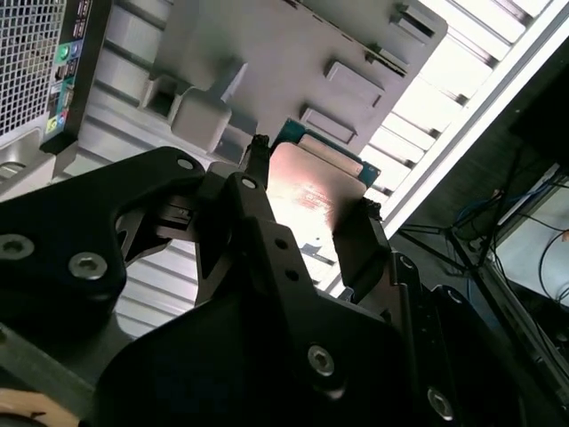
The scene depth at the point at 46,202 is 72 millimetres.
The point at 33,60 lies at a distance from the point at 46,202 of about 247 millimetres.
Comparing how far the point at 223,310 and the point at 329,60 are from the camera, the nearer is the point at 223,310.
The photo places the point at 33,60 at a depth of 251 millimetres.
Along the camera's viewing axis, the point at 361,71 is 324 millimetres out.
